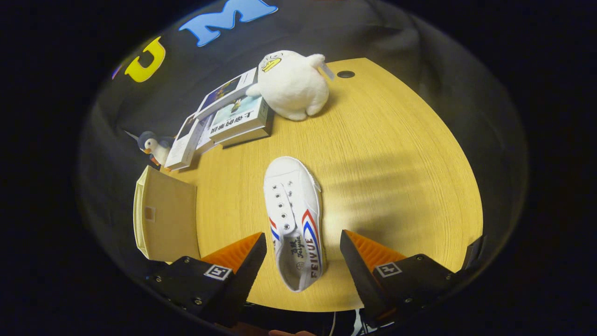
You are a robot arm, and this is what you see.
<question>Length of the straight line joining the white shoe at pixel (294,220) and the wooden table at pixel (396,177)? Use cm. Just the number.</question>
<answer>18.0</answer>
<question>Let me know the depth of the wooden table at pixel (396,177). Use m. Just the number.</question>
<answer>0.221</answer>
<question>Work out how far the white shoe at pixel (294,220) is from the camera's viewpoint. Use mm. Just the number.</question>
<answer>206</answer>
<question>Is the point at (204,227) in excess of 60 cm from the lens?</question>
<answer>no</answer>
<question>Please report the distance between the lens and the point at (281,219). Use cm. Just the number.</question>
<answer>21.0</answer>
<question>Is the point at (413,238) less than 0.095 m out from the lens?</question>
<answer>no</answer>
